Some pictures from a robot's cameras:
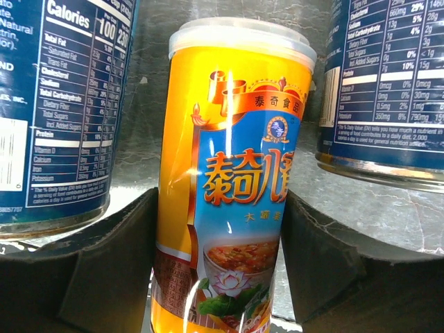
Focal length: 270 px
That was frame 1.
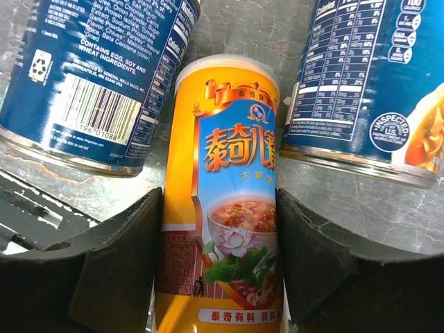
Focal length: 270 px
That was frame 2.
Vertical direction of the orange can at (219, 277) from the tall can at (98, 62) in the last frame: down
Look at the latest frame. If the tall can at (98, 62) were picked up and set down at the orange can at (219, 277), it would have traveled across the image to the right.
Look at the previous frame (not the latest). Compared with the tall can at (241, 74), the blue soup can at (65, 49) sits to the left in the photo.
